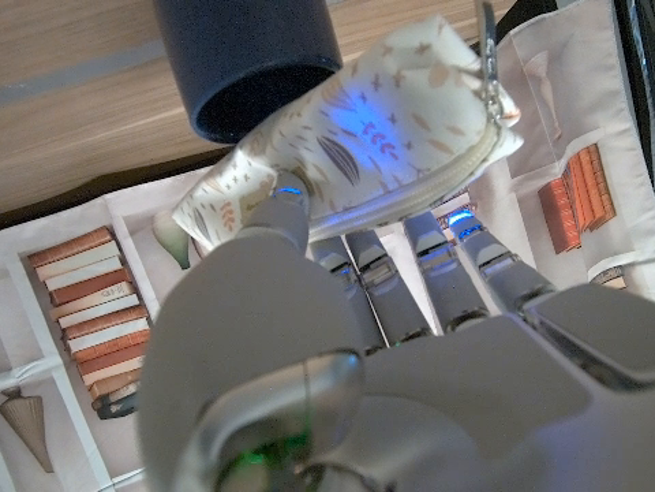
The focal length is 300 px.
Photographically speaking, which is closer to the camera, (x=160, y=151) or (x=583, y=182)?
(x=160, y=151)

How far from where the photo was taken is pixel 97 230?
0.451m

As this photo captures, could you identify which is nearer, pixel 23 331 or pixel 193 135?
pixel 193 135

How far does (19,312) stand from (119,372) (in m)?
0.158

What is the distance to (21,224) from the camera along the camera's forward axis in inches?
17.85

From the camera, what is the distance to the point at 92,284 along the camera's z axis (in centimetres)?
46.0

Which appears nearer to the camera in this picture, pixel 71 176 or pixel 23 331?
pixel 71 176

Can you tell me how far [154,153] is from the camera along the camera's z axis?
0.438 m

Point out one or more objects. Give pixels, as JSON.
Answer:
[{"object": "cream patterned fabric pen bag", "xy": [366, 137]}]

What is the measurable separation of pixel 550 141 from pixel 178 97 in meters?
0.483

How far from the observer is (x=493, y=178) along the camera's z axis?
48.3 centimetres

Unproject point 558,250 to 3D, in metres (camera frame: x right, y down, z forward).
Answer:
(0.359, 0.007, 0.454)

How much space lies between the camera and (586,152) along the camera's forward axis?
496mm

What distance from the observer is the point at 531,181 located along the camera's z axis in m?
0.456

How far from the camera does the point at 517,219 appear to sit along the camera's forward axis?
0.477 meters

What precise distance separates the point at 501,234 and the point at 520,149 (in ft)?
0.401

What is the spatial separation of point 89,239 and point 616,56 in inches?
32.94

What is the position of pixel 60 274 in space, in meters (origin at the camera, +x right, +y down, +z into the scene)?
(-0.392, 0.039, 0.461)
